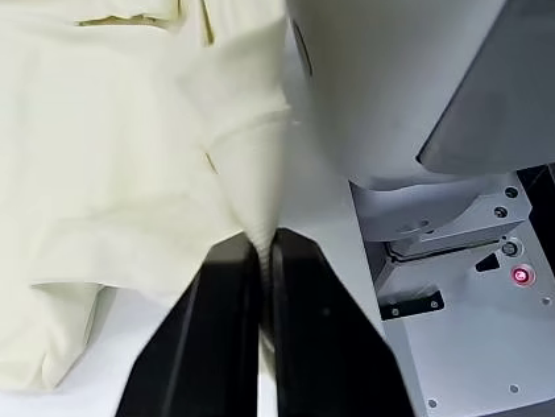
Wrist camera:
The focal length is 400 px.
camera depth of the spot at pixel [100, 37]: 291 mm
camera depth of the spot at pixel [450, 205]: 266 mm
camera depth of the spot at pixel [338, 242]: 222 mm
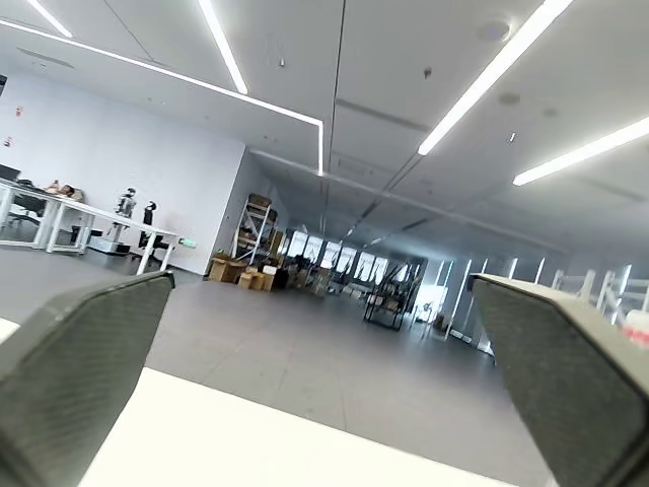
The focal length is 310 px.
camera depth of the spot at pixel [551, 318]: 62 mm
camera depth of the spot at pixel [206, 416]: 399 mm
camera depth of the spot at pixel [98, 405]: 63 mm
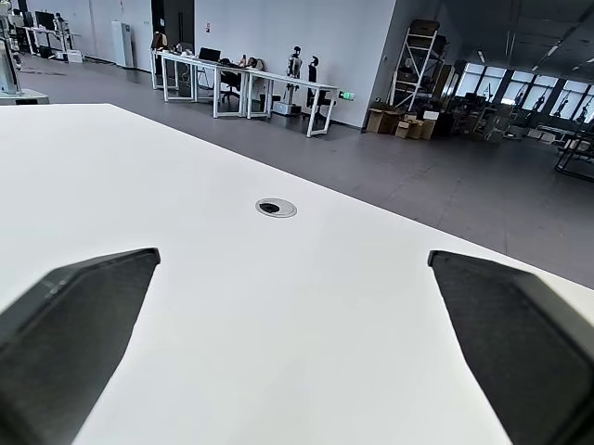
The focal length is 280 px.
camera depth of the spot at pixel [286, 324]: 223 mm
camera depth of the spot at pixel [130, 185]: 391 mm
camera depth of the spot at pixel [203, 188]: 418 mm
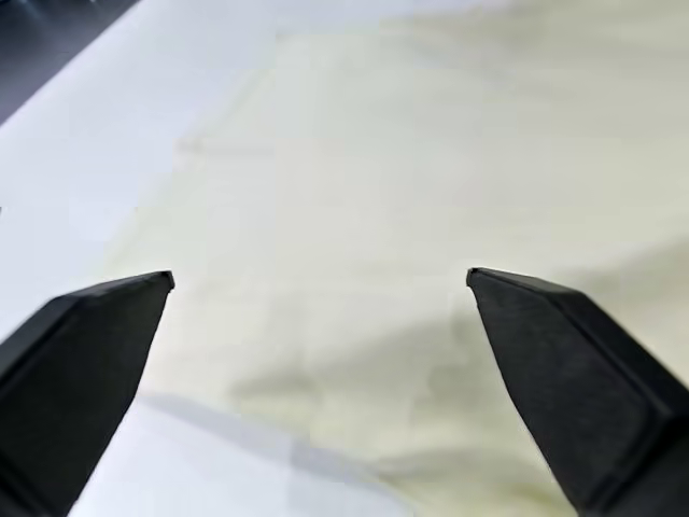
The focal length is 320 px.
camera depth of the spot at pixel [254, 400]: 131 mm
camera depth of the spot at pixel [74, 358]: 63 mm
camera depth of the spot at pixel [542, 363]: 67 mm
